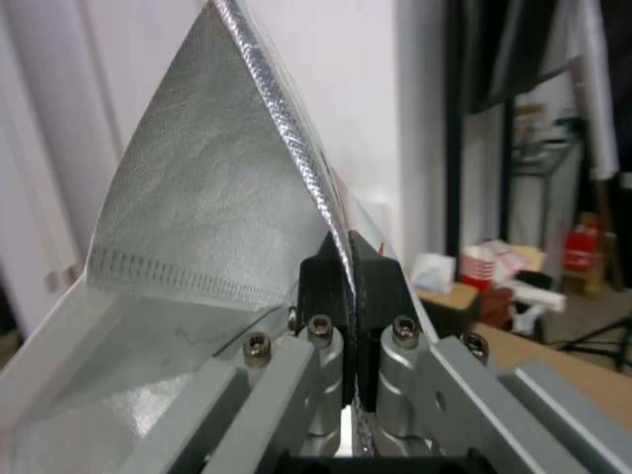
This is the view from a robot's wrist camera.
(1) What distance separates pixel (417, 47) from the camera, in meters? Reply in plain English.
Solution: The camera is separated from pixel (417, 47) by 0.606 metres.
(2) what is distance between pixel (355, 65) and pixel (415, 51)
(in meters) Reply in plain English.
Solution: A string stretched from pixel (355, 65) to pixel (415, 51) would measure 0.116 metres.
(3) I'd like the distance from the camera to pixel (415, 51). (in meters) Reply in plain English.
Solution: The distance from the camera to pixel (415, 51) comes out to 0.605 metres.
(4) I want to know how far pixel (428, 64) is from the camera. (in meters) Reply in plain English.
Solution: The distance from the camera to pixel (428, 64) is 0.638 metres.
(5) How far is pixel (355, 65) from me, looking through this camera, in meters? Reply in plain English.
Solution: The z-distance from the camera to pixel (355, 65) is 0.632 metres.
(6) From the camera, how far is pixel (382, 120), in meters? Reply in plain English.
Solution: The range from the camera to pixel (382, 120) is 0.621 metres.
